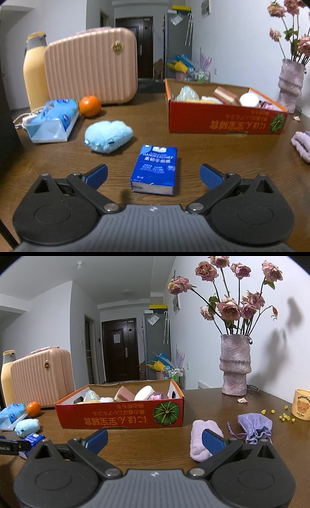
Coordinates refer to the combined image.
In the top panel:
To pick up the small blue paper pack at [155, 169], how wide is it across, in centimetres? 5.2 centimetres
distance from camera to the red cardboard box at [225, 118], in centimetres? 27.0 centimetres
